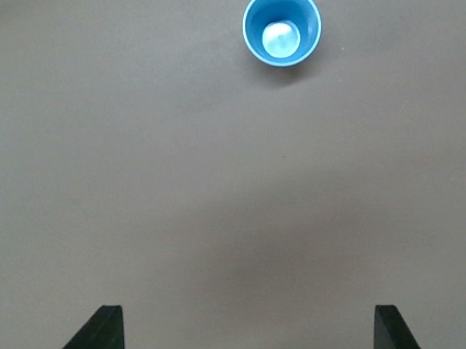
**Is the blue cup further left than the gripper is? Return a boolean.**
false

**Measured only along the gripper's pointing direction, how far away from the fingertips is the blue cup?**
about 37.8 centimetres

**What is the up/down distance the TCP must travel in the tool frame to align with the blue cup?**
up 19.1 centimetres

